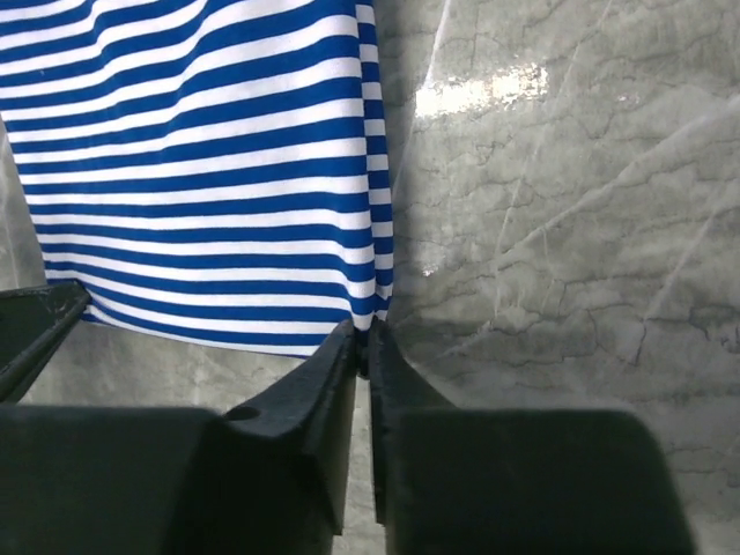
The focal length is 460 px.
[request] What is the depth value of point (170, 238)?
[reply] About 17.6 cm
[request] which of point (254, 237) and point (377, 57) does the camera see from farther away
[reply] Point (254, 237)
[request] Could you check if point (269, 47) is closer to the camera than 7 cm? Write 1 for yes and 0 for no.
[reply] 0
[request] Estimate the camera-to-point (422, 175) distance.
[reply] About 13.0 cm
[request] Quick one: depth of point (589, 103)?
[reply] About 10.5 cm
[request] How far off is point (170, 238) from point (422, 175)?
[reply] About 10.5 cm
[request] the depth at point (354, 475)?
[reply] About 17.8 cm
